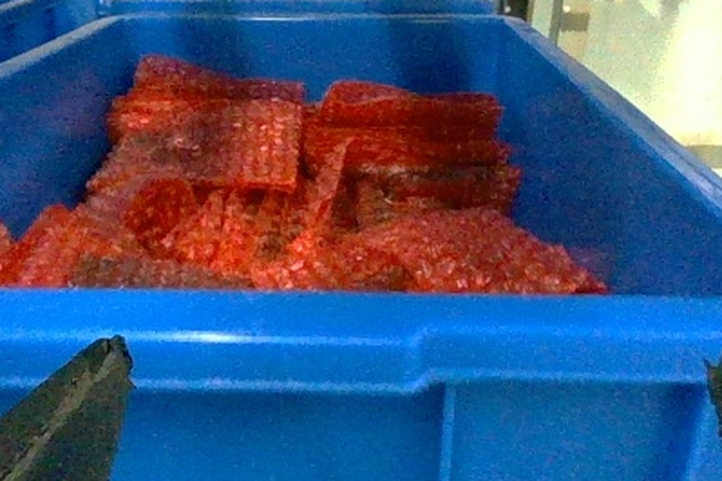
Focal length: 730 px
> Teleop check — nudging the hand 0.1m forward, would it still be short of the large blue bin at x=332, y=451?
No.
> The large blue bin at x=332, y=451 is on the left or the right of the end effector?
Left.
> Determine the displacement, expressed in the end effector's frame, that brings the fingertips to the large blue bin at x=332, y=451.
Left 0.015m / down 0.088m / forward 0.059m.
